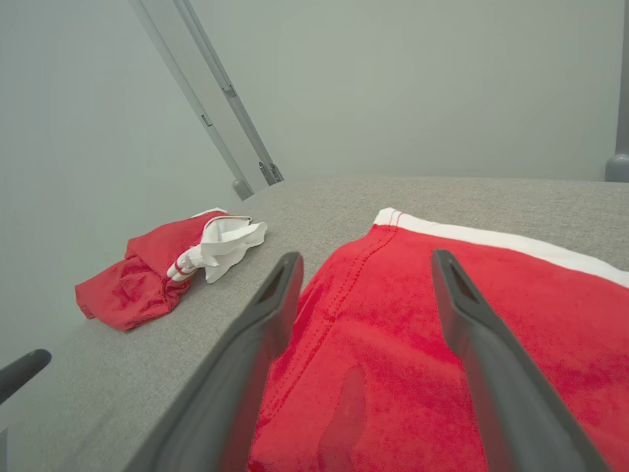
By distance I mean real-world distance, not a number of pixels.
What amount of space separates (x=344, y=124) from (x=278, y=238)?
0.536m

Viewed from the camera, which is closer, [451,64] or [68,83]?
[451,64]

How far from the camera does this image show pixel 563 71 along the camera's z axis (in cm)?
43.7

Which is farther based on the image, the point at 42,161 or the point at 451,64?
the point at 42,161

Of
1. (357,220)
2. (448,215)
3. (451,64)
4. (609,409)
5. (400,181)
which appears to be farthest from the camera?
(451,64)

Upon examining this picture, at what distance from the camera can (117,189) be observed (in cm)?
91.6

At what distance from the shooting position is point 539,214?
9.43 inches

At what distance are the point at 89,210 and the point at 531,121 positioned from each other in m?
1.015

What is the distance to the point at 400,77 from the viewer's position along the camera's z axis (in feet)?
2.083

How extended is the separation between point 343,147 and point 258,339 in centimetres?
85.0

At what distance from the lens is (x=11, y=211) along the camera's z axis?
79.0cm

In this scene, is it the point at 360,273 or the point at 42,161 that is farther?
the point at 42,161

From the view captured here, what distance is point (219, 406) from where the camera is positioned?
0.063m

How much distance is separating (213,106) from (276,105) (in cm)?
22.0

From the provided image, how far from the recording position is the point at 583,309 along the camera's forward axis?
11.1 centimetres

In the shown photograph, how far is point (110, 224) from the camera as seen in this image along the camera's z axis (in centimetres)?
91.4

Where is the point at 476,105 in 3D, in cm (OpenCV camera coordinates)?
(29.8, -23.9, 56.0)

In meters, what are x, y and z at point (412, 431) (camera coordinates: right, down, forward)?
(0.035, 0.069, 0.110)

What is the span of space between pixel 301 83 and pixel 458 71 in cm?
42.0

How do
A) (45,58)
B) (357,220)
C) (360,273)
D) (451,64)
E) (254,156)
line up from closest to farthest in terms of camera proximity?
(360,273) → (357,220) → (451,64) → (45,58) → (254,156)

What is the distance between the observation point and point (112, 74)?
2.882ft

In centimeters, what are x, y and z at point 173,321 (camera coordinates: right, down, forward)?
(-13.7, 8.5, 33.9)

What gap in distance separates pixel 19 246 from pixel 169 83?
0.551 metres
